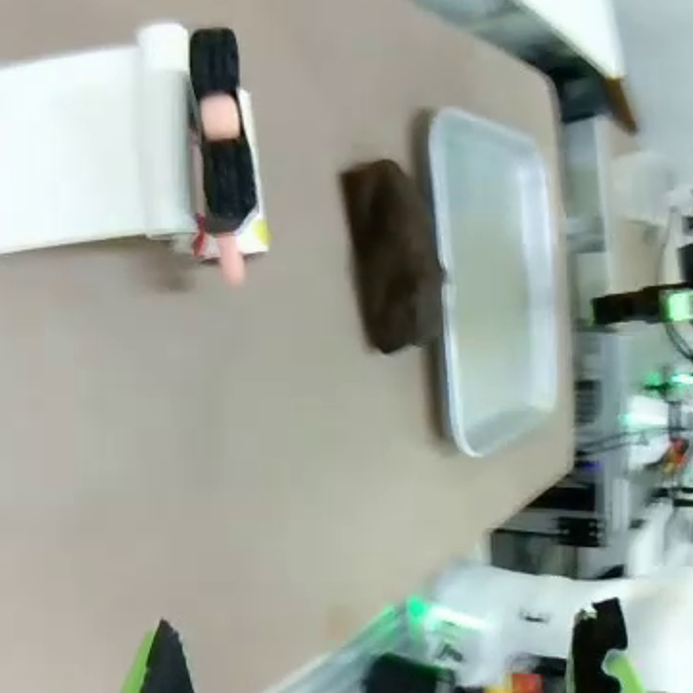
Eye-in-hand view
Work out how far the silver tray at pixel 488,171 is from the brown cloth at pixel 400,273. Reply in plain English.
Around 29.1 centimeters, point to point.
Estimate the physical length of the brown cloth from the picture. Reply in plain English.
Best guess, 15.8 centimeters.
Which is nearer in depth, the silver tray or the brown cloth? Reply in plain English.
Should be the brown cloth.
